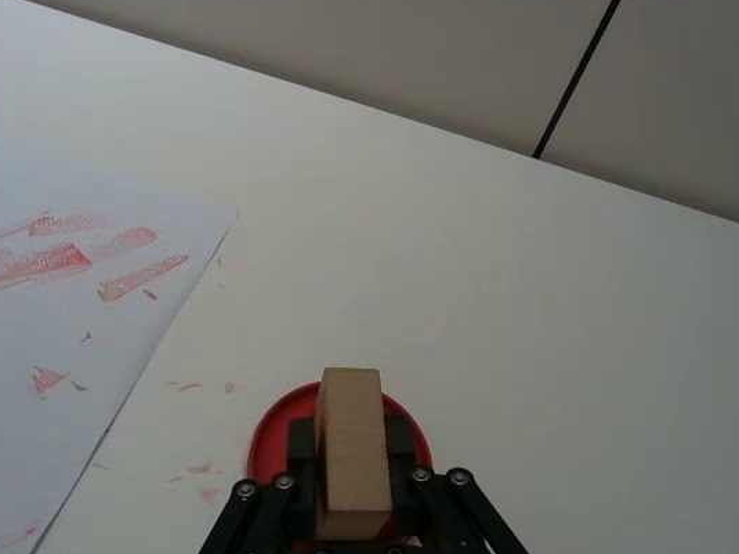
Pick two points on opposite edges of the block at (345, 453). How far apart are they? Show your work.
Actual span: about 1.9 cm
Opposite edges: (318, 453), (386, 453)
Apparent span = 386 - 318 = 68 px
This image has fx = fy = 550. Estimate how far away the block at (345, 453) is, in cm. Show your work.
Distance = focal length * actual span / apparent span = 550 * 1.9 / 68 = 15.4 cm
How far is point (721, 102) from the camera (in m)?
0.293
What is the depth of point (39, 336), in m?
0.219
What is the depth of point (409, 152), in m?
0.320
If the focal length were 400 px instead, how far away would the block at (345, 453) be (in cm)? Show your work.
Distance = focal length * actual span / apparent span = 400 * 1.9 / 68 = 11.2 cm
